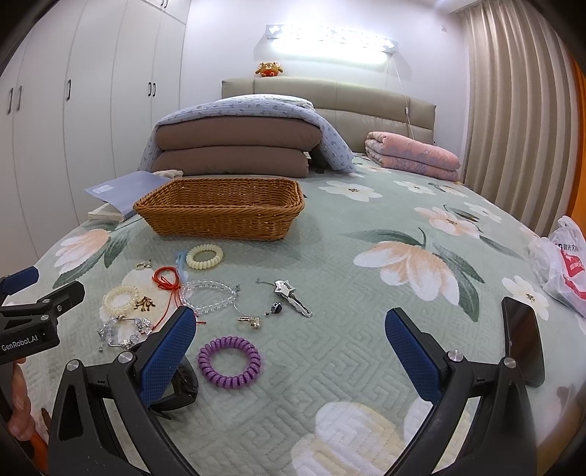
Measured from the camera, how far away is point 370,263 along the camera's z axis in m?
0.318

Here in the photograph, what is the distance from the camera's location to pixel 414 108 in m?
1.480

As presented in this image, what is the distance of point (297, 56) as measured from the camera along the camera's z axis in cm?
148.4

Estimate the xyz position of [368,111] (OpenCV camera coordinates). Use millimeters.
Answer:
(629, -1093, 1548)

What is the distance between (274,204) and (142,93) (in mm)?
1681

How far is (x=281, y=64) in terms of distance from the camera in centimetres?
153.0

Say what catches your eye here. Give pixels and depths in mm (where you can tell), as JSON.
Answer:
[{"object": "dark phone", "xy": [521, 344]}, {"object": "black watch", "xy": [180, 384], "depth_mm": 132}, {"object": "purple coil hair tie", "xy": [229, 362]}]

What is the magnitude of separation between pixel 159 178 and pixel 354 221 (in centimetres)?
59.0

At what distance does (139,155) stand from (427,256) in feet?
6.098

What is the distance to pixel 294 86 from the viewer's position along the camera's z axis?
1485 millimetres

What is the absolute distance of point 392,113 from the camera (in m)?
1.532

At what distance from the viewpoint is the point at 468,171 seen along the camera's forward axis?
5.290 ft

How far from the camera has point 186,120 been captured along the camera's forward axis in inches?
26.55

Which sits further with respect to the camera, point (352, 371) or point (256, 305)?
point (256, 305)

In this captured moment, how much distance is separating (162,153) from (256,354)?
87.2 cm

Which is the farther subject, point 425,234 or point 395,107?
point 395,107

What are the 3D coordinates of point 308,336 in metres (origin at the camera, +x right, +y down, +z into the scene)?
(0.016, 0.089, 0.205)

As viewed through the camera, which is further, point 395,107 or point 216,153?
point 395,107
